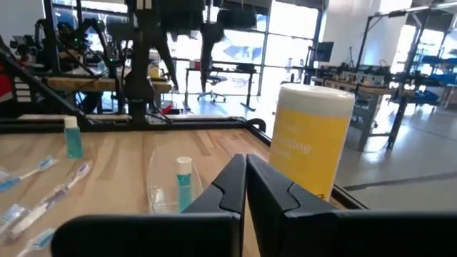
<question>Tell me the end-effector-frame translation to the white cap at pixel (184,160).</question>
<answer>0.074 m left / 0.114 m down / 0.212 m forward</answer>
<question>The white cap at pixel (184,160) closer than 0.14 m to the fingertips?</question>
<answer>No</answer>
